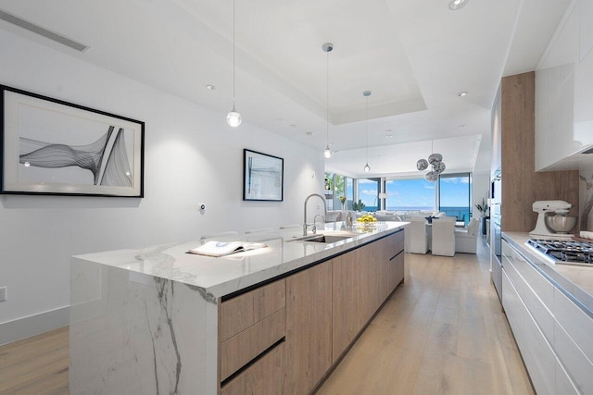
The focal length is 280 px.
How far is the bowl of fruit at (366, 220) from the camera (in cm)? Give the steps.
Edges: (356, 221), (377, 221)
Physical size ~ 27.9 cm
Apparent size = 377 - 356 = 21 px
Distance = focal length * physical size / apparent size = 280 * 27.9 / 21 = 372.0 cm
